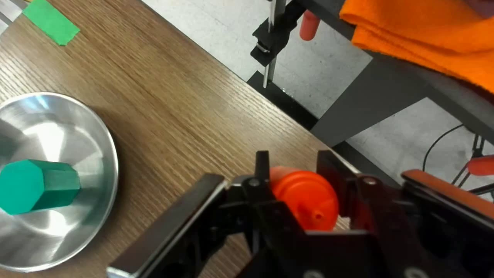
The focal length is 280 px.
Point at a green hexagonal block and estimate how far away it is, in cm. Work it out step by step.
Position in the image: (23, 189)
Endpoints: (34, 159), (42, 209)
Size in the image = √((42 - 34)² + (209 - 159)²) = 51 px
Real size ≈ 3.8 cm
Depth = focal length · real size / size in the image = 280 · 3.8 / 51 = 20.9 cm
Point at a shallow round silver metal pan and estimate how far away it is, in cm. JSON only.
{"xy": [97, 154], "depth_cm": 24.8}
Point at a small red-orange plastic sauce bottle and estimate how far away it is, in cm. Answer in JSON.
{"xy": [308, 197], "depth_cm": 13.3}
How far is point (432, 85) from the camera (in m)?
0.23
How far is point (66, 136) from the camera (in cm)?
25.2
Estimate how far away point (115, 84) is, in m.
0.26
